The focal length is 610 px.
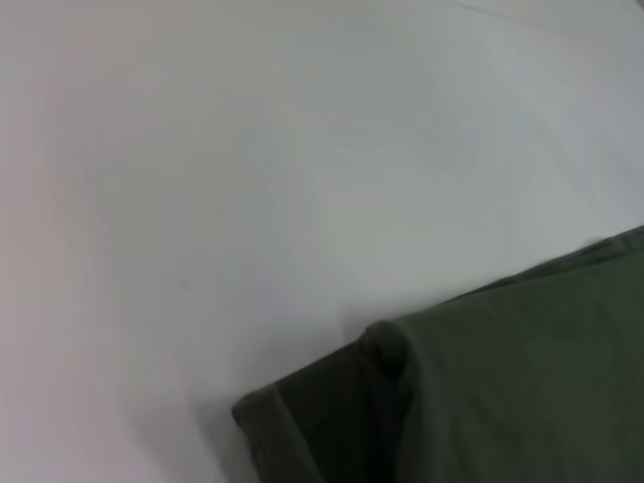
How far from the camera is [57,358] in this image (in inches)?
7.57

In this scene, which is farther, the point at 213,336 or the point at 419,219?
the point at 419,219

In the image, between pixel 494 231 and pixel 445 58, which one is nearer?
pixel 494 231

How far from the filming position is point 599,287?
36.4 centimetres

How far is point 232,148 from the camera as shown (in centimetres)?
28.4

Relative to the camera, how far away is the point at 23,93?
24.3cm

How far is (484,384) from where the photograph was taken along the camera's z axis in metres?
0.250

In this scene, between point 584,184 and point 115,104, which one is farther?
point 584,184

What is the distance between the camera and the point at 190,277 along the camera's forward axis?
233 millimetres

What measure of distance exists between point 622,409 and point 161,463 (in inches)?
9.37

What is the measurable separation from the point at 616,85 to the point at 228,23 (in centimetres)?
44.0

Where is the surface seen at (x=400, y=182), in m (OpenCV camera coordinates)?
(0.047, -0.034, 0.335)

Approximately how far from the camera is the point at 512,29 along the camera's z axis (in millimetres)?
553

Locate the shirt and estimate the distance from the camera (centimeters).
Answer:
(503, 393), 25.6 centimeters

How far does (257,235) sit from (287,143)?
66 mm

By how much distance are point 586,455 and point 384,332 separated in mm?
124

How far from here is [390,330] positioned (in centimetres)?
22.8

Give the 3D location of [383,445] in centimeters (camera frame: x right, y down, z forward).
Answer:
(2.5, 7.2, 22.2)
